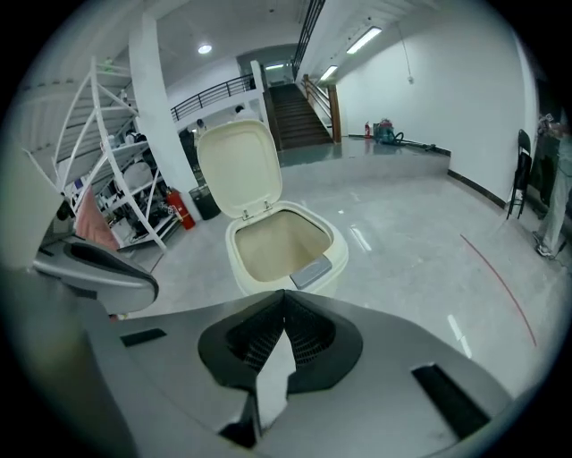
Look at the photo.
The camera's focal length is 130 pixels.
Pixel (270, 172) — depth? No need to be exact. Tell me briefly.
The estimated depth of pixel (270, 172) from the camera is 14 in.

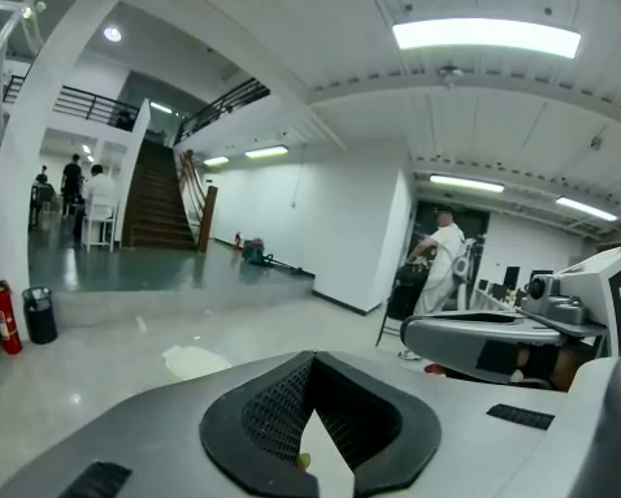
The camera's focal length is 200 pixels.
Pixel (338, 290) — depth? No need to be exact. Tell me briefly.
The estimated depth of pixel (338, 290) from the camera is 125 in.

